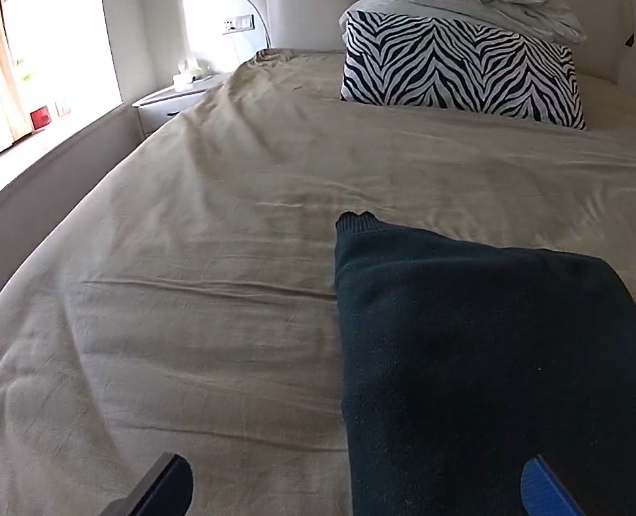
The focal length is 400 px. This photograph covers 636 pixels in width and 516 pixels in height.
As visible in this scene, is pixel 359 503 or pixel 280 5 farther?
pixel 280 5

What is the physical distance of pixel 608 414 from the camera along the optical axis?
0.179 meters

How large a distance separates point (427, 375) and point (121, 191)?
53.4cm

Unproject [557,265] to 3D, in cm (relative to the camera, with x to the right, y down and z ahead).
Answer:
(19.9, -0.1, 29.3)

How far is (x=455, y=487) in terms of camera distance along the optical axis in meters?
0.160

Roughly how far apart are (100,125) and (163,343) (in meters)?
1.612

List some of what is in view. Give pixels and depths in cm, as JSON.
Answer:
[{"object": "beige bed", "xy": [198, 305], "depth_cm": 32.7}]

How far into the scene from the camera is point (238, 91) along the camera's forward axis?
1.067m

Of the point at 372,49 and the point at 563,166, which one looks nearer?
the point at 563,166

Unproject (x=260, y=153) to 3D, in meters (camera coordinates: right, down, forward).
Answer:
(-0.091, -0.166, 0.613)

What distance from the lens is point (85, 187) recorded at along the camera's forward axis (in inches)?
56.16

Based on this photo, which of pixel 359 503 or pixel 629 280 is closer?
pixel 359 503

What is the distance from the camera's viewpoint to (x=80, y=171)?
1392 mm

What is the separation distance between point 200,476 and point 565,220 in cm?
46.9

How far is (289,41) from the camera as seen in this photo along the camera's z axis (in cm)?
169.6

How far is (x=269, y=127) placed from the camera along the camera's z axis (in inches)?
28.60

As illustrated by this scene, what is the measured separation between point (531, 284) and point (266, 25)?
193.1 cm

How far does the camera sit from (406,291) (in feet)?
0.866
